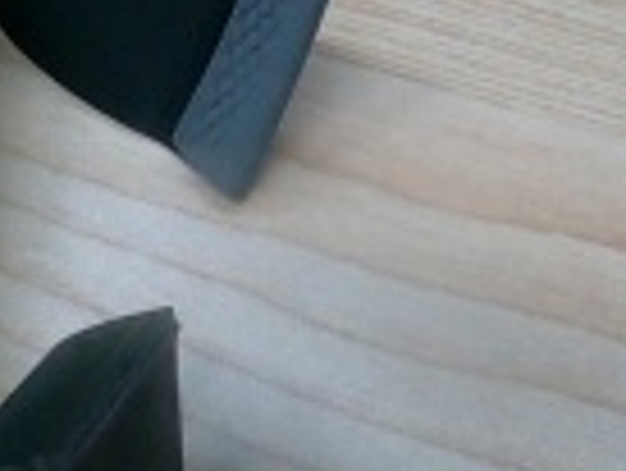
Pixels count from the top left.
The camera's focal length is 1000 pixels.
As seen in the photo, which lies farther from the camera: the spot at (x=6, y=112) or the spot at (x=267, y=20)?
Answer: the spot at (x=6, y=112)
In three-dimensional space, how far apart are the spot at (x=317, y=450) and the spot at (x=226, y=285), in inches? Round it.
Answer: about 1 inch
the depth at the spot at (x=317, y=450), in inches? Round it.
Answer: about 4 inches
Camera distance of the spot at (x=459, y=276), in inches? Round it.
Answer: about 5 inches
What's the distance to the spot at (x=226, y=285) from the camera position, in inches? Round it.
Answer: about 5 inches
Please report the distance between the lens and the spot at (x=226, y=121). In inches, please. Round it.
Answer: about 5 inches
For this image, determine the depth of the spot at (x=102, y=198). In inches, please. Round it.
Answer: about 5 inches
